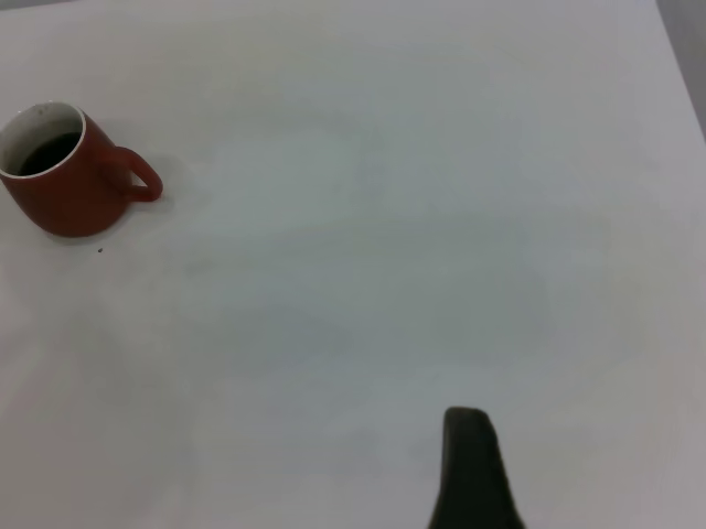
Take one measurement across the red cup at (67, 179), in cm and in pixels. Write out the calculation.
Physical span ≈ 9.6 cm
Edges: (34, 221), (104, 133)
Span in the image = √((104 − 34)² + (221 − 133)²) = 112 px
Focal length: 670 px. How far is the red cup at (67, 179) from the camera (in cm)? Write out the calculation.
Depth = focal length × physical span ÷ span in the image = 670 × 9.6 ÷ 112 = 57.4 cm
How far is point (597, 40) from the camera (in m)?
0.648
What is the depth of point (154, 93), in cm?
67.7
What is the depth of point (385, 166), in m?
0.602
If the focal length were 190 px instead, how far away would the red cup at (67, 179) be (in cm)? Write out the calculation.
Depth = focal length × physical span ÷ span in the image = 190 × 9.6 ÷ 112 = 16.3 cm
